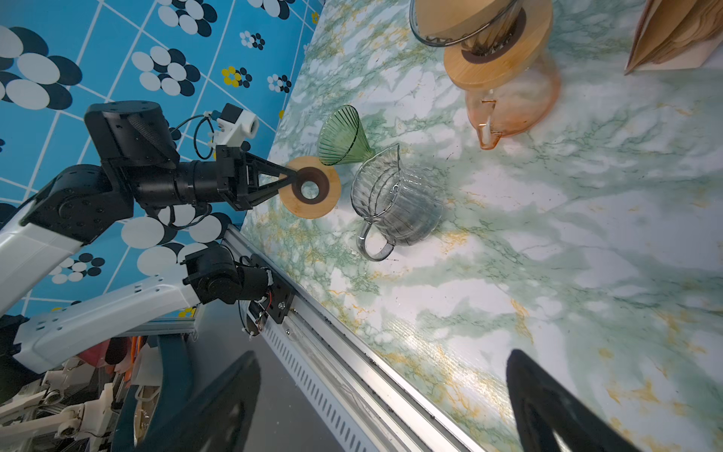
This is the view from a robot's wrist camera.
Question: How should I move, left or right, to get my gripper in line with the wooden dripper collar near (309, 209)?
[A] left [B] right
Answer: [A] left

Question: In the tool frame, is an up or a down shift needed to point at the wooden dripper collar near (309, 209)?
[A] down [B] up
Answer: [A] down

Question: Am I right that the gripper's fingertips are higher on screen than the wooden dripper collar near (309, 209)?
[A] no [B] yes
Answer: [A] no

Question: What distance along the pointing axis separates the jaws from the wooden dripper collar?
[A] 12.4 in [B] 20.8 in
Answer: [A] 12.4 in

